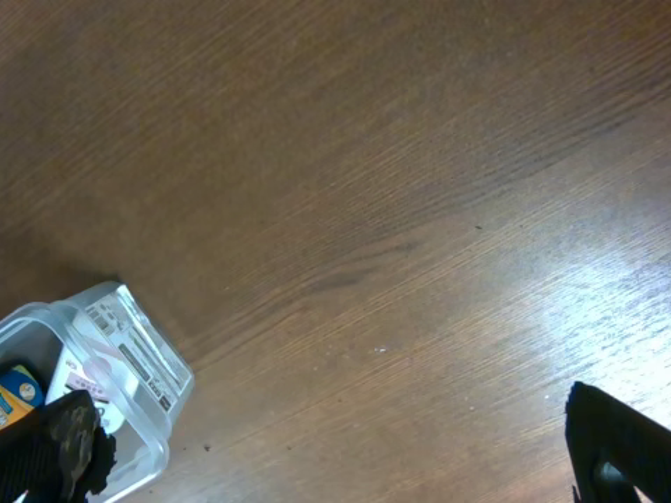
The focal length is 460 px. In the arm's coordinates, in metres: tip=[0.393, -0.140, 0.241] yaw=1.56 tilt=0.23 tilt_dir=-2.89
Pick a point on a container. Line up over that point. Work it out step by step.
Container: pixel (97, 323)
Going straight down, the gripper lands at: (337, 228)
Offset right in the image ~ -0.157 m
Offset up in the image ~ -0.056 m
Image right, in the arm's axes = (cos(yaw), sin(yaw)) = (cos(1.56), sin(1.56)) = (0.011, 1.000)
Image up, in the arm's axes = (-sin(yaw), cos(yaw)) = (-1.000, 0.011)
Move = offset right * image right + offset up * image up = -0.157 * (0.011, 1.000) + (-0.056) * (-1.000, 0.011) = (0.054, -0.158) m
New position = tip + move = (0.393, -0.140) + (0.054, -0.158) = (0.447, -0.298) m
Distance to move = sqrt(0.054**2 + (-0.158)**2) = 0.167 m
Already lined up (within 0.02 m)? 0.167 >= 0.02, so no
